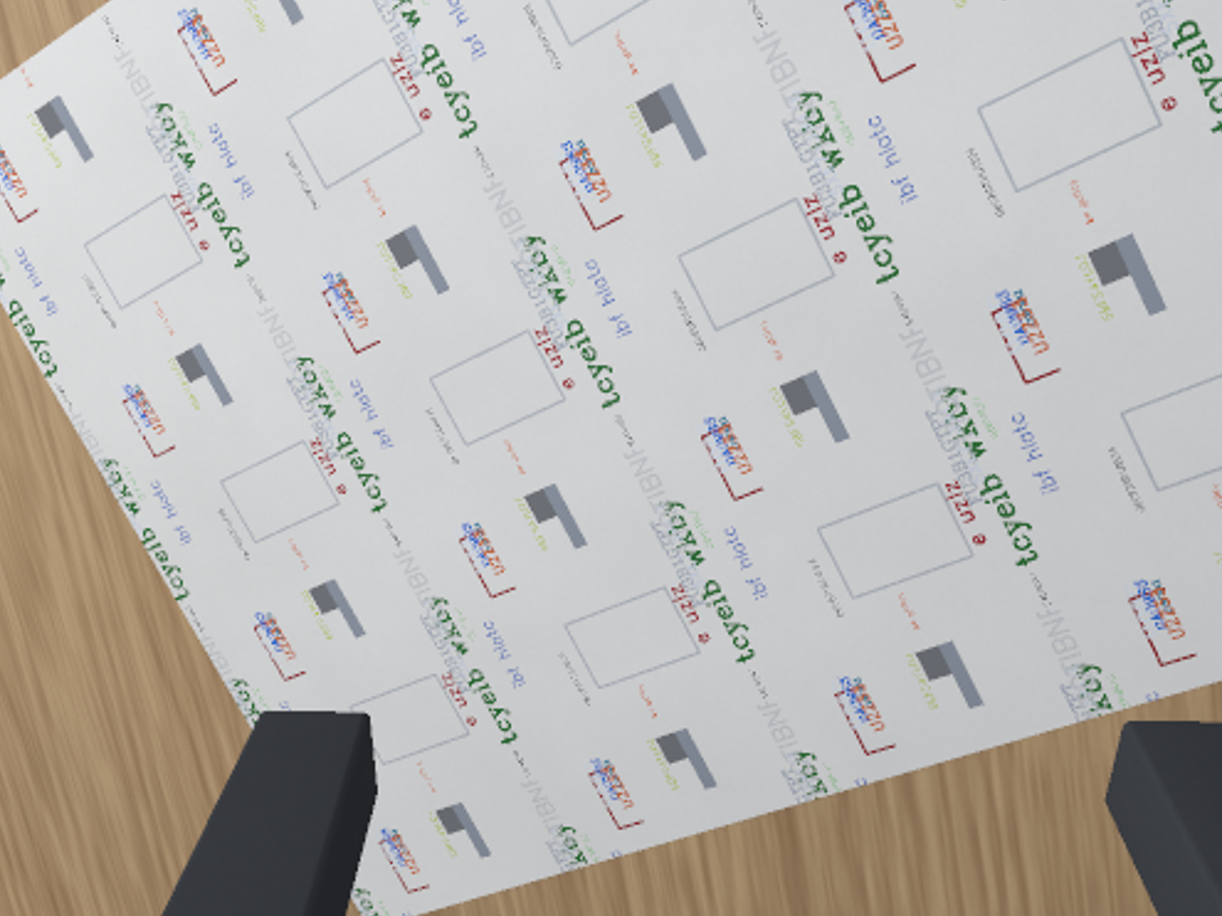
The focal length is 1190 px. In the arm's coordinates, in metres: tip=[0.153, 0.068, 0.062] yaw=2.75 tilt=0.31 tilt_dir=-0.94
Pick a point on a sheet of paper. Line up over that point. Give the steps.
Sheet of paper: pixel (719, 240)
Where the gripper would land: (869, 355)
Gap right in the image ≈ -0.029 m
Gap up in the image ≈ 0.020 m
Image right, in the arm's axes = (cos(yaw), sin(yaw)) = (cos(2.75), sin(2.75)) = (-0.924, 0.382)
Image up, in the arm's axes = (-sin(yaw), cos(yaw)) = (-0.382, -0.924)
Move = gap right × image right + gap up × image up = -0.029 × (-0.924, 0.382) + 0.020 × (-0.382, -0.924) = (0.019, -0.030) m
New position = tip + move = (0.153, 0.068) + (0.019, -0.030) = (0.172, 0.038) m
Distance to move = √(0.019² + (-0.030)²) = 0.036 m
Already lined up (within 0.02 m)? 0.036 ≥ 0.02, so no
